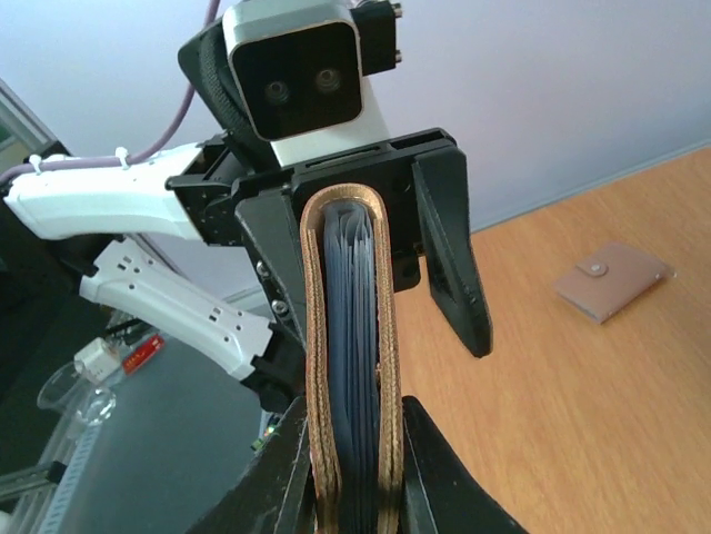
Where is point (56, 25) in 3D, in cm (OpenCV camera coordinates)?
(-38.4, -30.9, 56.0)

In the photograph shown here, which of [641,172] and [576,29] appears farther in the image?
[641,172]

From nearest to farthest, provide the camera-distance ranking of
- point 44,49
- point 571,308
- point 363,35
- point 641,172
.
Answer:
point 363,35
point 571,308
point 44,49
point 641,172

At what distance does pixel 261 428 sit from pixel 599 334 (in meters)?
0.449

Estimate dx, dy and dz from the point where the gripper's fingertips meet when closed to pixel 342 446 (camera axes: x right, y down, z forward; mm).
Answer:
(-2, -4, -24)

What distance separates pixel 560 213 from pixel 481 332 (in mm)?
601

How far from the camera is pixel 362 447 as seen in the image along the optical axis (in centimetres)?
7.2

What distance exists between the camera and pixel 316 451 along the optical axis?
67mm

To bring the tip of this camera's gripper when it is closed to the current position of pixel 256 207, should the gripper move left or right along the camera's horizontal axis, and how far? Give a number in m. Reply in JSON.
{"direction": "left", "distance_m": 0.038}

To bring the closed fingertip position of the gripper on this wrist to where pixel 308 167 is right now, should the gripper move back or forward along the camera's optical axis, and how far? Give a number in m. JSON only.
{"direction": "forward", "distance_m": 0.091}

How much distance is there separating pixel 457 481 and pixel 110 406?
2.885ft

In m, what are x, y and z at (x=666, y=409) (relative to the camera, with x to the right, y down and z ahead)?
(0.302, 0.141, 0.416)

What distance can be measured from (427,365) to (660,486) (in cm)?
26.4

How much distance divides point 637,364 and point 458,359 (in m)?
0.193

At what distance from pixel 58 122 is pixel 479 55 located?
0.616 metres

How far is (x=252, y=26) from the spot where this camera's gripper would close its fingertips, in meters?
0.121

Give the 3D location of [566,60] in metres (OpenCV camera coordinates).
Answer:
(0.300, -0.286, 0.609)

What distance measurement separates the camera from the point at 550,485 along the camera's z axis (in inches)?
16.27

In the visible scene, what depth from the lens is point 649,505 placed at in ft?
1.221

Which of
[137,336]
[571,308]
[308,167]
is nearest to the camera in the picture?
[308,167]

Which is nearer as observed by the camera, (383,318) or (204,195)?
(383,318)

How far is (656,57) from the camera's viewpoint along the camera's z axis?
0.613 meters

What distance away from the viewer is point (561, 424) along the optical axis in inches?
17.64

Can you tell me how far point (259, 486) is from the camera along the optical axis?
59 millimetres

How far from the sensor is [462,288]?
0.136 m

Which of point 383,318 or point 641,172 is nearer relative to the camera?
point 383,318

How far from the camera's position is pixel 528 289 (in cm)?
58.3
